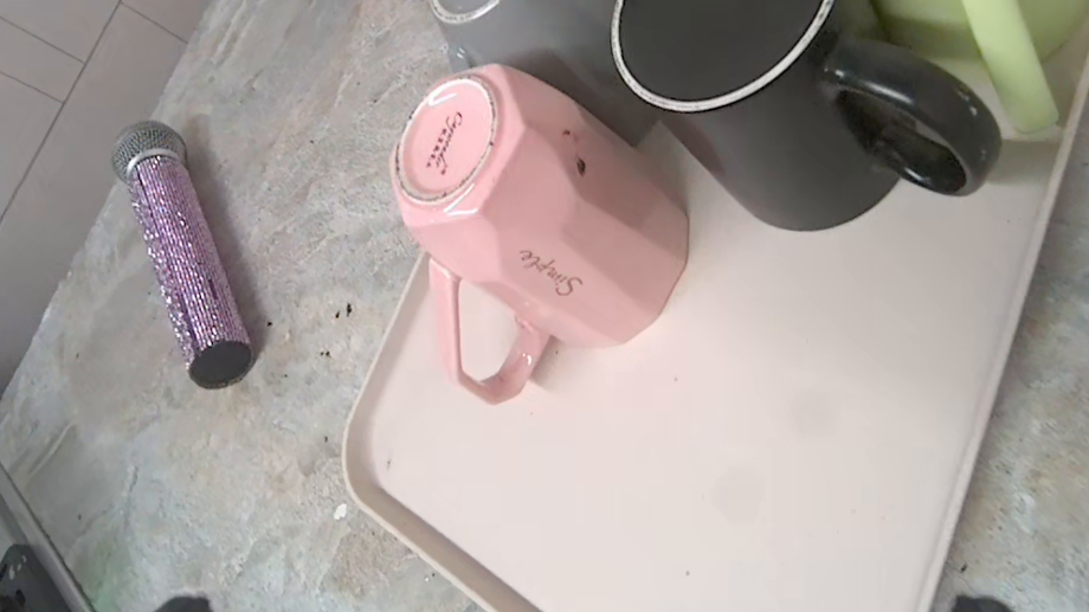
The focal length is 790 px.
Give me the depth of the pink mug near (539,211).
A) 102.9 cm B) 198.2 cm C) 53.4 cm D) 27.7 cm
D
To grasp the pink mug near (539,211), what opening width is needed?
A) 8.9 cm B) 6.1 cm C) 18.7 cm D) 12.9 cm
A
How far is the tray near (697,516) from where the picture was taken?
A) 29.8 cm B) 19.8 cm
A
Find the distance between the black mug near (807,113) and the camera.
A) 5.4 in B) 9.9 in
B
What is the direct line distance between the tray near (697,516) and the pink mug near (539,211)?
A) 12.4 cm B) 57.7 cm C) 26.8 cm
A
